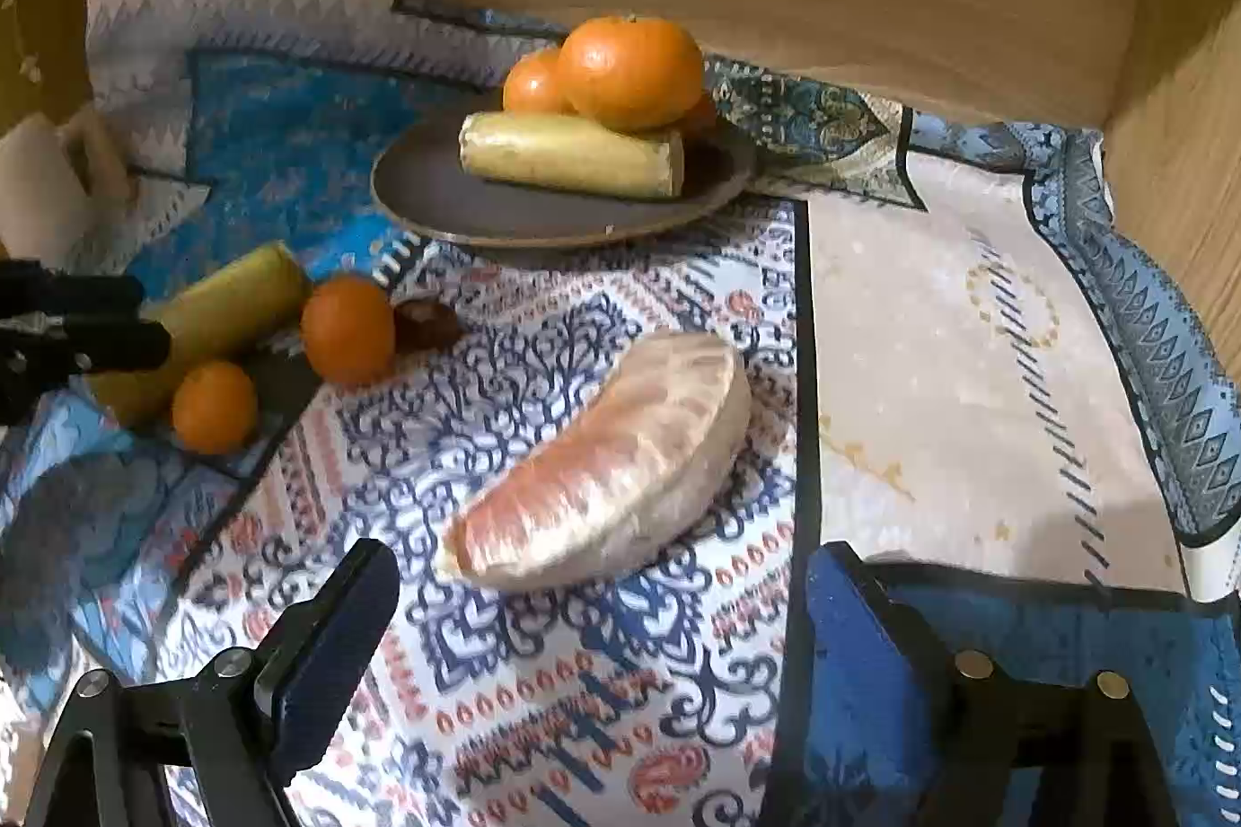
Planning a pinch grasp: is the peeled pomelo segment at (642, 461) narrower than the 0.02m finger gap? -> No
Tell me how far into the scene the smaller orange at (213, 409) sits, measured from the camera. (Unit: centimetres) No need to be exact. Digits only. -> 15
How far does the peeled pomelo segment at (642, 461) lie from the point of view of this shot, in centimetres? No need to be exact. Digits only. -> 13
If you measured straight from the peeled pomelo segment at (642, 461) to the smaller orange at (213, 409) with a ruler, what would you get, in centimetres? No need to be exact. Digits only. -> 14
